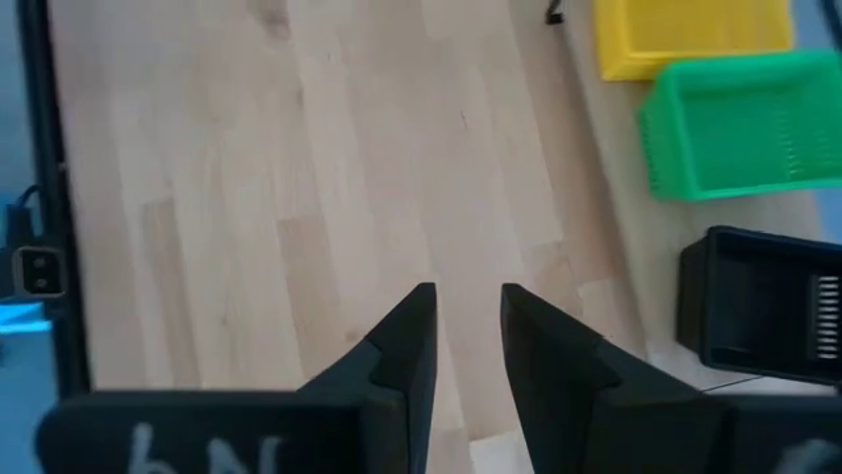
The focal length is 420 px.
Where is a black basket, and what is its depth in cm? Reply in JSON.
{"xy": [758, 285], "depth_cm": 40.6}
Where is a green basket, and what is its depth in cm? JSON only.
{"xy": [741, 113], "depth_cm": 41.5}
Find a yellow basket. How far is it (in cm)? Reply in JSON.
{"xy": [653, 32], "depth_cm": 44.3}
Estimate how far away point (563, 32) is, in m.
0.473
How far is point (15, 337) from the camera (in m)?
0.397
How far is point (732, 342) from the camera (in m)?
0.397
